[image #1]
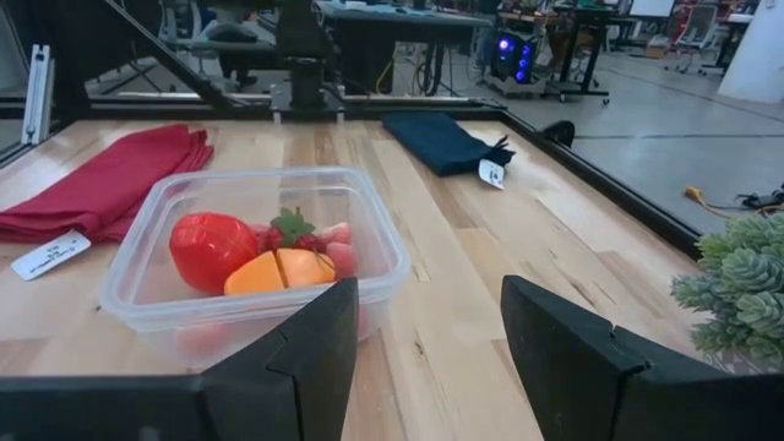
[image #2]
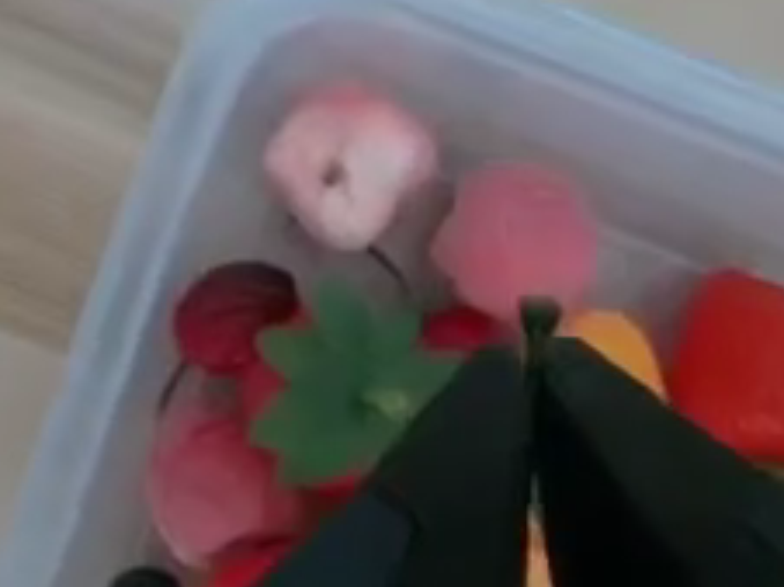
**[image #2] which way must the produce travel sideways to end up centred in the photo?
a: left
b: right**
a: left

